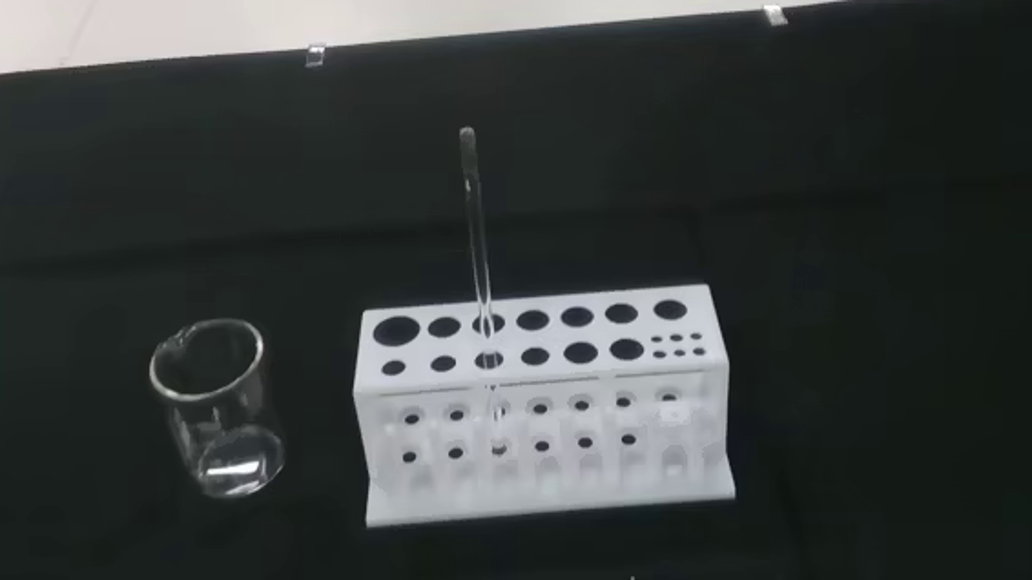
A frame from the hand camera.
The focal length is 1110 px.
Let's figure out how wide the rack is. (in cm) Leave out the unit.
13.2
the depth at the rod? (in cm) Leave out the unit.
66.3
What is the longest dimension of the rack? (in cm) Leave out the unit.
22.8
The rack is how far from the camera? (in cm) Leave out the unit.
69.8
